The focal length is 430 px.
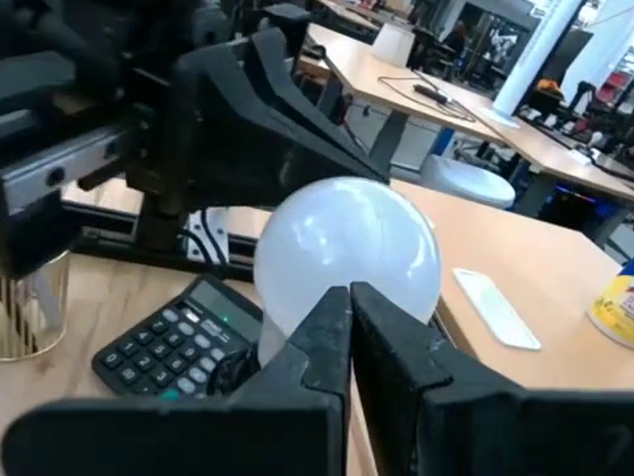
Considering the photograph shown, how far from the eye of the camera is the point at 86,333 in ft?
1.278

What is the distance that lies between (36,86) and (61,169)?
2.4 centimetres

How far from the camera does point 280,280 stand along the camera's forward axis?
0.426 ft

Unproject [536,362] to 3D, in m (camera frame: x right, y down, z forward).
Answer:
(0.319, 0.181, 0.630)

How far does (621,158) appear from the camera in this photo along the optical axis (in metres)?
2.968

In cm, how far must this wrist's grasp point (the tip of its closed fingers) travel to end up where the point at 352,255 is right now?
2.0

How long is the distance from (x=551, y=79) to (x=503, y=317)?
11.537 ft

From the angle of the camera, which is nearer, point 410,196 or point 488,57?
point 410,196

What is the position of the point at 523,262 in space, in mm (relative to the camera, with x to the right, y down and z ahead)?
(443, 52, 929)

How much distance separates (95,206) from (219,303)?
21.2 centimetres

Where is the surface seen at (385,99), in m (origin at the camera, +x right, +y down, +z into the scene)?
(0.274, -0.559, 1.730)

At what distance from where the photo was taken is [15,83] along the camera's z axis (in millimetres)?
91

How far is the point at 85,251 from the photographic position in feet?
1.539

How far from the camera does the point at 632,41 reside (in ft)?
11.793

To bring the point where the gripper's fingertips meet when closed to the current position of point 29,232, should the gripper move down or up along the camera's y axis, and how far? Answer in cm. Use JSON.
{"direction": "up", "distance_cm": 1.9}

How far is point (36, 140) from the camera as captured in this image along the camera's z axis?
0.110 m

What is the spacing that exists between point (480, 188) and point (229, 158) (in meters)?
1.839

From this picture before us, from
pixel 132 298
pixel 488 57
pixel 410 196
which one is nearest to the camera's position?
pixel 132 298

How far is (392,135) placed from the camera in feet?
6.573

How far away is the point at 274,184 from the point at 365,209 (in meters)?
0.041

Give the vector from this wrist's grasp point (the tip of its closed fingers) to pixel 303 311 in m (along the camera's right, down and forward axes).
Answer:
(-0.011, 0.004, 0.017)

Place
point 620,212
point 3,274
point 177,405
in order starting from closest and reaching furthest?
point 177,405 < point 3,274 < point 620,212

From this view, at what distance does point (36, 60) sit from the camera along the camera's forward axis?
0.325ft

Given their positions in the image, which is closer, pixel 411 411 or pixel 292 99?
pixel 411 411

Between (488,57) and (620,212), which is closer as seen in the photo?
(620,212)

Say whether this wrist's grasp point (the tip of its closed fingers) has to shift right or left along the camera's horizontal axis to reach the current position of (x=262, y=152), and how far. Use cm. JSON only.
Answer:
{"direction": "left", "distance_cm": 2.6}

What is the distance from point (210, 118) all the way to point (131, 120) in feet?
0.082
